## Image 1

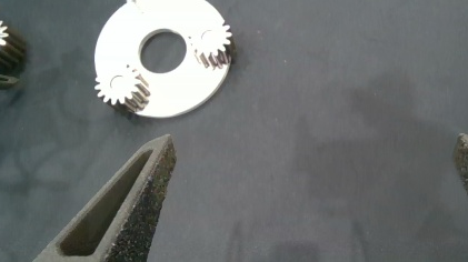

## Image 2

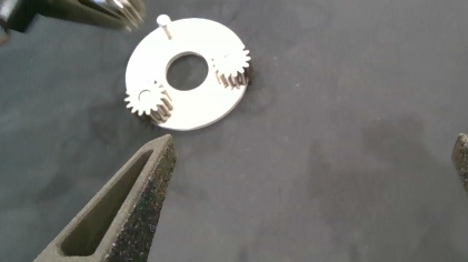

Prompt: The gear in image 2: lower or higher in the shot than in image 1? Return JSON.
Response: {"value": "lower"}

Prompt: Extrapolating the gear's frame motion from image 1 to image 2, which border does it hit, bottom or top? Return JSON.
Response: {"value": "bottom"}

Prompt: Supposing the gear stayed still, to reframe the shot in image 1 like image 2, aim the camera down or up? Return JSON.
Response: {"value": "up"}

